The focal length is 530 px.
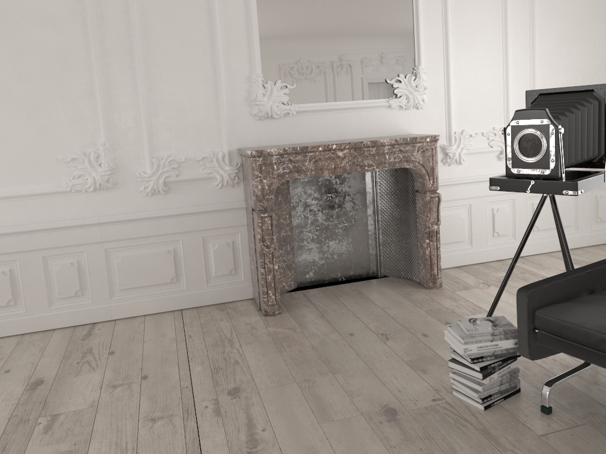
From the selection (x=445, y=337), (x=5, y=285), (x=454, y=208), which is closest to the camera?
(x=445, y=337)

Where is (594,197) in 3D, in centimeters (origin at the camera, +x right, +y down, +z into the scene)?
(285, -29, 517)

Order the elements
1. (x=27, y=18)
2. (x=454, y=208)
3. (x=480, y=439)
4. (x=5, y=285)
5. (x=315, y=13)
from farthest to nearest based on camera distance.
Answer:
1. (x=454, y=208)
2. (x=315, y=13)
3. (x=5, y=285)
4. (x=27, y=18)
5. (x=480, y=439)

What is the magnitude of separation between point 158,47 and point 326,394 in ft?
8.94

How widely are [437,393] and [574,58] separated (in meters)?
3.68

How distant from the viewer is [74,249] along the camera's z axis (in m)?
3.98

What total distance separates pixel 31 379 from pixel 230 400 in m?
1.31

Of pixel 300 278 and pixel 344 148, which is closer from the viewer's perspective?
pixel 344 148

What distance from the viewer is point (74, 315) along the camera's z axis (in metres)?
4.05

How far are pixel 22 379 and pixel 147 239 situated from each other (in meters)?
1.27

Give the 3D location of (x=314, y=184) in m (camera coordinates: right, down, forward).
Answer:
(0.10, -0.37, 4.51)

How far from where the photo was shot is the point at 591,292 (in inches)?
107

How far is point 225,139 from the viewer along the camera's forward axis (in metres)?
4.10

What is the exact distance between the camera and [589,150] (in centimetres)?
304

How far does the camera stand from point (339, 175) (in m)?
4.55

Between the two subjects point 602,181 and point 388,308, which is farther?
point 388,308

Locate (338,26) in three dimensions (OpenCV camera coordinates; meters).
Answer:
(0.29, -1.64, 4.21)

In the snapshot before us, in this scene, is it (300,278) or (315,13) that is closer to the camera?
(315,13)

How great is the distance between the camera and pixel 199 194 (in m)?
4.16

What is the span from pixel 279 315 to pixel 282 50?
206 cm

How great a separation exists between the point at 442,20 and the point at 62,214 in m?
3.45

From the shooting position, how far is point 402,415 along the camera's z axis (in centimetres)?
262

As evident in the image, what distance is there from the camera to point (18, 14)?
360cm
